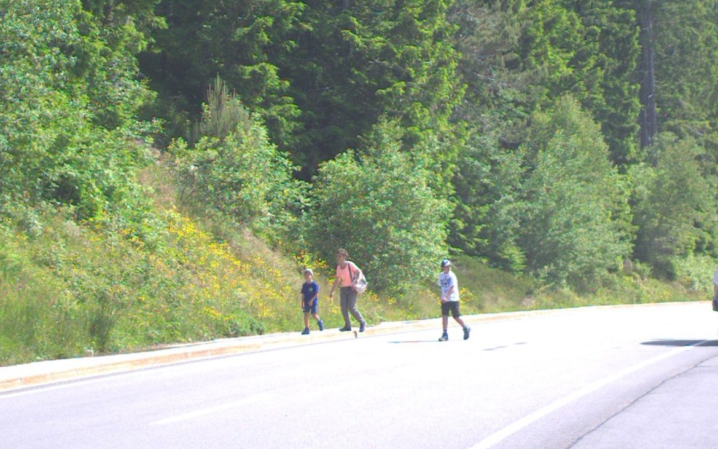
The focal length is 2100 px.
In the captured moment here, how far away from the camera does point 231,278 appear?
4613 cm

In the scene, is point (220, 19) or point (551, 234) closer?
point (220, 19)

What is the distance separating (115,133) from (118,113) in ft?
10.4

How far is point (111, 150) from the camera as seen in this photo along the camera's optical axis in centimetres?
4371

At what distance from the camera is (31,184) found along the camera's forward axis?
41.0 meters

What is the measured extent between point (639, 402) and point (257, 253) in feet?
97.0

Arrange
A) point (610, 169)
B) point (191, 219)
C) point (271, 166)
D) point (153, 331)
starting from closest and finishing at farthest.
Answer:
1. point (153, 331)
2. point (191, 219)
3. point (271, 166)
4. point (610, 169)

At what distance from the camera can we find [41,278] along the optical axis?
35.9m

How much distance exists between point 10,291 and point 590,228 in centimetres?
4596

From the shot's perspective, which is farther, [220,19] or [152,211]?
[220,19]

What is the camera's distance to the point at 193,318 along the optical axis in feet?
132

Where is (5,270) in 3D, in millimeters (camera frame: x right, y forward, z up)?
(-5814, 34506, -746)

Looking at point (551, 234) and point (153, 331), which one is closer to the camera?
point (153, 331)

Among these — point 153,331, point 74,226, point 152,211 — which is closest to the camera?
point 153,331

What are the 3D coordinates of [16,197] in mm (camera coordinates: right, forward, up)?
(-6541, 40138, 507)

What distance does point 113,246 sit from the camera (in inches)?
1632

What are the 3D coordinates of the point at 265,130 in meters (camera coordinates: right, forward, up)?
(-2.30, 51.57, 2.28)

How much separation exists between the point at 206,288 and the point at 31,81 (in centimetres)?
802

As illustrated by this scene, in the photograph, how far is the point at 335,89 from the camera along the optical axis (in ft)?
218

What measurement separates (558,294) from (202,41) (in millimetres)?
15718

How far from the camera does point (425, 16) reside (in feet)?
214

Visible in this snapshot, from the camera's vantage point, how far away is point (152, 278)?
1616 inches

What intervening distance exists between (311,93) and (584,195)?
1605 cm
